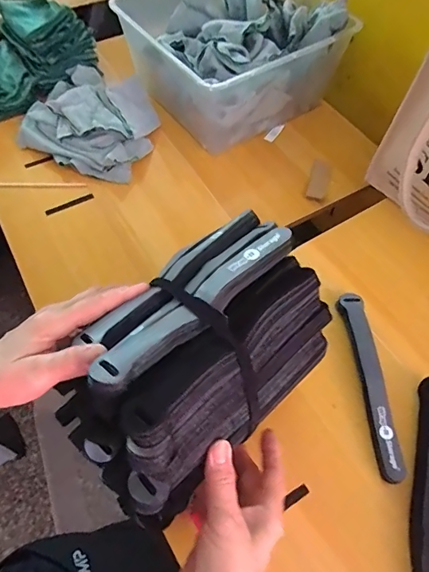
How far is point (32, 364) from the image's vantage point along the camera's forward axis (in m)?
0.301

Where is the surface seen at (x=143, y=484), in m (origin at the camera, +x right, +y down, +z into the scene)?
(-0.049, 0.138, 0.293)

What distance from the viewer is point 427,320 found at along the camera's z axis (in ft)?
1.648

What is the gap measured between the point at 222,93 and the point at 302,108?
214mm

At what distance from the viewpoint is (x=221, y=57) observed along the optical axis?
620mm

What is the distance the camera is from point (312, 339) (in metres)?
0.358

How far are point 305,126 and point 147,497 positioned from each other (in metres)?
0.691

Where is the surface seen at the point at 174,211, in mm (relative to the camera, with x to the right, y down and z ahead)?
(-80, -147, 830)

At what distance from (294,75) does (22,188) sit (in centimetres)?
45.8

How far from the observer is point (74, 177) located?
67.9 cm

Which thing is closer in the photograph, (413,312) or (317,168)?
(413,312)

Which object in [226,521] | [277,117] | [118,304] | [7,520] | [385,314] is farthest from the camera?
[7,520]

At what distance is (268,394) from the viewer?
339mm

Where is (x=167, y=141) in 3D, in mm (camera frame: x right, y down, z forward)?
(-84, -259, 751)

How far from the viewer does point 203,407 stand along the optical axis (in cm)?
29.1

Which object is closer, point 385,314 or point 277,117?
point 385,314

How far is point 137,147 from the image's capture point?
2.219 ft

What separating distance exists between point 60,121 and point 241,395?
580mm

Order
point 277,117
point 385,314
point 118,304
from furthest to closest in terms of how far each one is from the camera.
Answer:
point 277,117 → point 385,314 → point 118,304

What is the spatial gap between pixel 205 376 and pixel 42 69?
27.92 inches

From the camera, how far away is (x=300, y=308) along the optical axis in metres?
0.345

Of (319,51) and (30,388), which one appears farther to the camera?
(319,51)

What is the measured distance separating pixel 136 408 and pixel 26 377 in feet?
0.300
